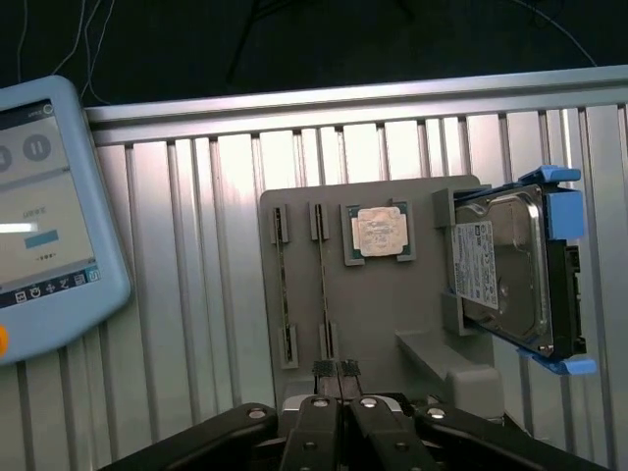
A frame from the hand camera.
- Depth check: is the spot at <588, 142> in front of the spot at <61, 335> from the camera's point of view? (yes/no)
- No
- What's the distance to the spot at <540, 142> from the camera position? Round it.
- 0.37 m
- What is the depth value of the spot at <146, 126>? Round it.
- 0.36 m
